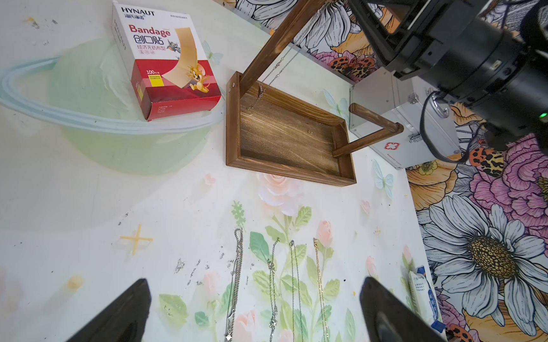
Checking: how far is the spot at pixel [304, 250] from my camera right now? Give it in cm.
Approximately 39.5 centimeters.
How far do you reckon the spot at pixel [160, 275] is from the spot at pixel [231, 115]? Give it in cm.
Approximately 24.1 centimeters.
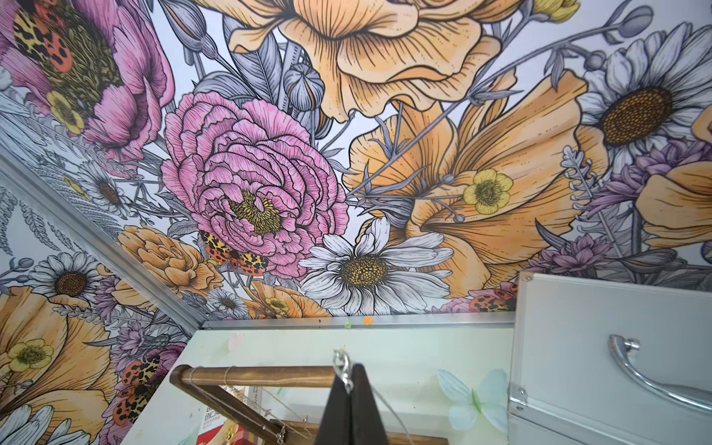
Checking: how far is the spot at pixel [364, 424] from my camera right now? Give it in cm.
Approximately 6.5 centimeters.
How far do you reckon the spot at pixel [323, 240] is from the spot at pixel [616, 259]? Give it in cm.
Approximately 44.9 centimeters.
